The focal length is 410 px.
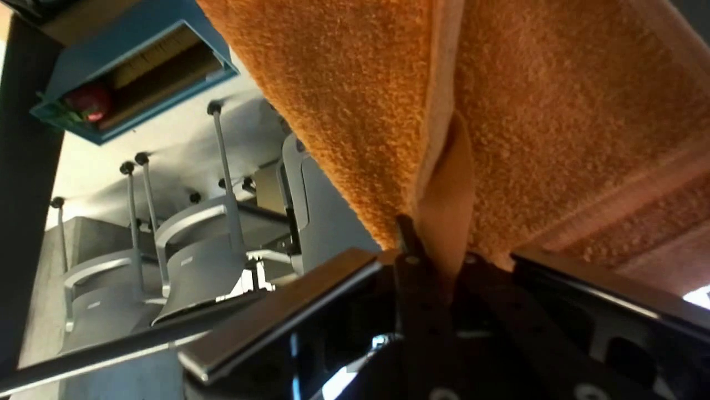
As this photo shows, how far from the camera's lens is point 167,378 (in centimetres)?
233.4

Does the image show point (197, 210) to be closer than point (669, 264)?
No

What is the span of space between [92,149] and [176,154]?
33.3 centimetres

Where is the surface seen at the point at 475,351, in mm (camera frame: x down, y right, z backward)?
(33, 27, -89)

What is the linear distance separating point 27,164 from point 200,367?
1.877 feet

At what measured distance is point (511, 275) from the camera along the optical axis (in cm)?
12.8

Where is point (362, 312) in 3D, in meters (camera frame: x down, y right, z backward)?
(0.031, 0.002, -0.114)

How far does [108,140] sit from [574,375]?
0.678 m

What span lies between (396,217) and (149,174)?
2.089 metres

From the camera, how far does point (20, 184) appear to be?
491mm

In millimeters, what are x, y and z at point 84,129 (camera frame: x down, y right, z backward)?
(-99, -377, -569)

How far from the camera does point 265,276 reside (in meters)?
1.844

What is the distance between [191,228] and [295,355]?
5.384 feet

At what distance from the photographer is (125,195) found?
2135 mm

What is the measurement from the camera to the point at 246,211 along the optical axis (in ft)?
5.183

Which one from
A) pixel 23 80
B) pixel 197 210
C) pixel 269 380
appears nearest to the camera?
pixel 269 380

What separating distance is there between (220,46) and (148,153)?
60.85 inches

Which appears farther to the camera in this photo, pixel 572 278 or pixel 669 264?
pixel 669 264

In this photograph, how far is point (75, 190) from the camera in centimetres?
199.9

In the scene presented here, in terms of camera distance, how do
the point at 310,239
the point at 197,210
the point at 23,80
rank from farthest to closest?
the point at 197,210
the point at 310,239
the point at 23,80

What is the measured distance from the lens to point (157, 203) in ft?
7.479

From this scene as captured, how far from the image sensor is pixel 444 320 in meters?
0.096

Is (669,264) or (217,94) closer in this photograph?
(669,264)
